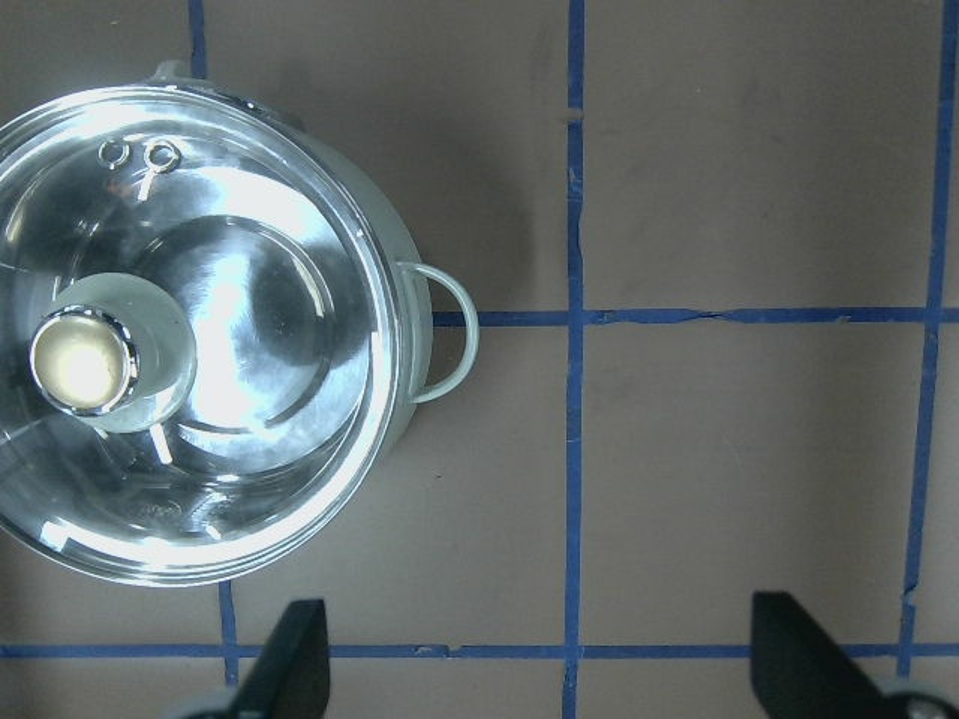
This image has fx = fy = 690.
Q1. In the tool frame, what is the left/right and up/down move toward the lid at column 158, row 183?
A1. Left 19.4cm; up 13.5cm.

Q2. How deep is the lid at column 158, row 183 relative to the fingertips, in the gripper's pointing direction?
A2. Approximately 23.9cm.

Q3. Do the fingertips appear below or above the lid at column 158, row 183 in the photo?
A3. Below.

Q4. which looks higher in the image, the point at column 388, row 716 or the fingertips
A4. The fingertips.

